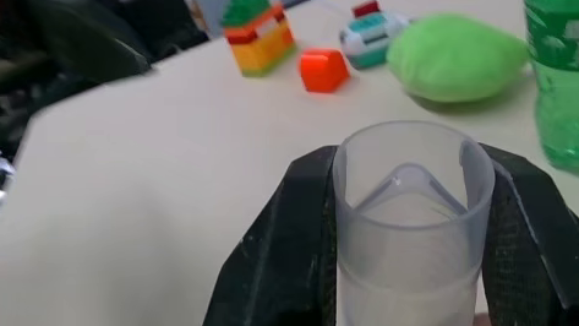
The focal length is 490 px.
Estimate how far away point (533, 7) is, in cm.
25.1
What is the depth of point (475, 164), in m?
0.086
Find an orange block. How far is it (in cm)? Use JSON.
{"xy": [323, 66], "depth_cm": 46.1}
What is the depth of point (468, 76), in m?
0.354
